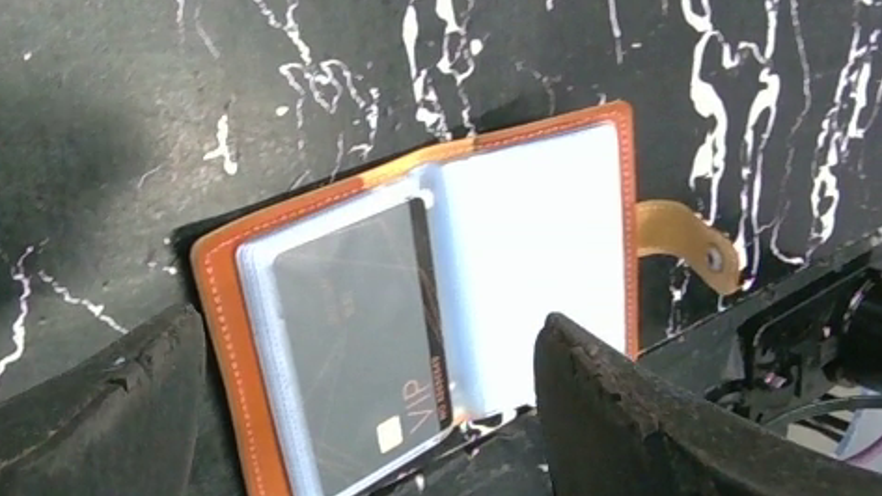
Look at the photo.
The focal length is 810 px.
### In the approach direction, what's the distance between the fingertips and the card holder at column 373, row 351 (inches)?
Around 1.9 inches to go.

